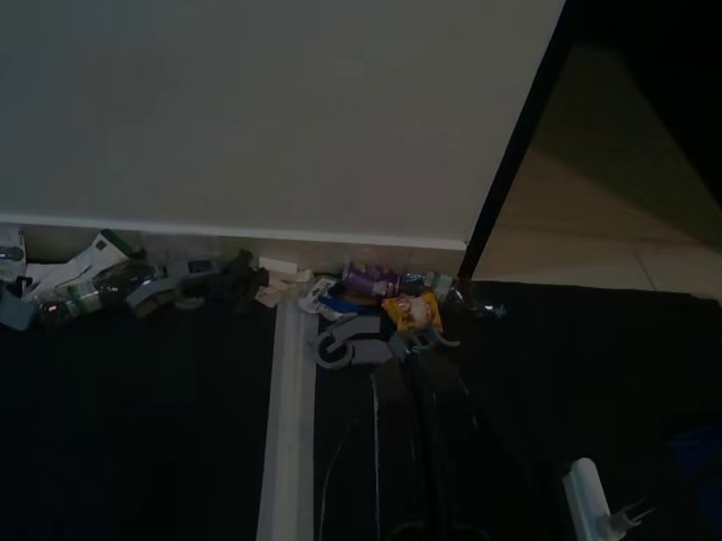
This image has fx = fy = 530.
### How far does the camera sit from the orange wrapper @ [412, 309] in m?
0.586 m.

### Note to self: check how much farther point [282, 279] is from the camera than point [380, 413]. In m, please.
0.529 m.

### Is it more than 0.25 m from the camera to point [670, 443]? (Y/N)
Y.

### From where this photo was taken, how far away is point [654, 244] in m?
0.795 m.

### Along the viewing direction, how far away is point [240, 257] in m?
0.571 m.

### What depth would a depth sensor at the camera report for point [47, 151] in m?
0.506 m.

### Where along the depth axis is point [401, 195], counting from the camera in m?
0.577 m.

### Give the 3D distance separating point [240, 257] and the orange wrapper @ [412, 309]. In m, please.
0.194 m.

